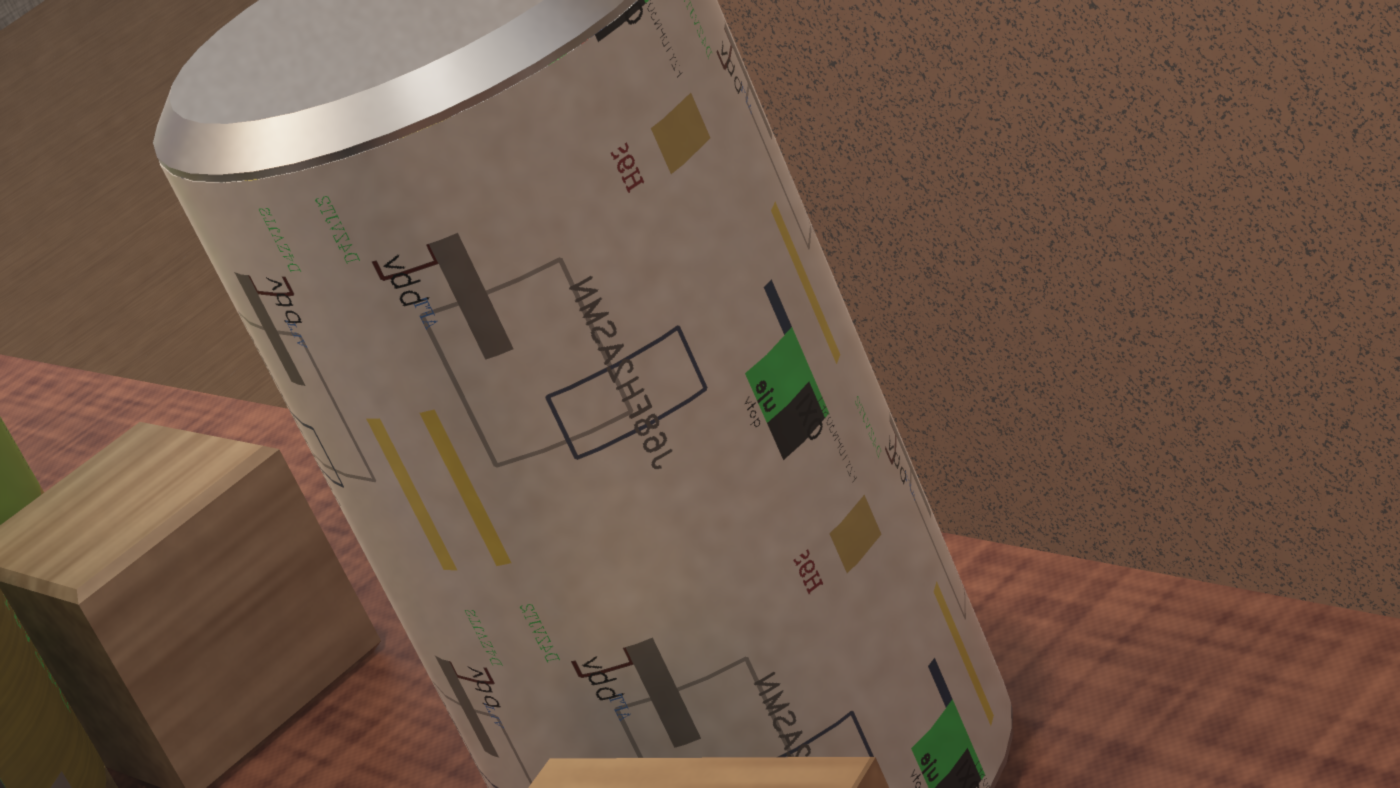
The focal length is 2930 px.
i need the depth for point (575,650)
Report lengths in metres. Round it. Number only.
0.34

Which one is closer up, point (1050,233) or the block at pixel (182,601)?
block at pixel (182,601)

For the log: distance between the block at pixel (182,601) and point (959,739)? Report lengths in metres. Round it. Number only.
0.14

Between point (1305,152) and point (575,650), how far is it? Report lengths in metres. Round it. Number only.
0.49

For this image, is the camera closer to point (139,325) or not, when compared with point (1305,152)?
Nope.

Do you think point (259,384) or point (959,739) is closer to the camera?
point (959,739)

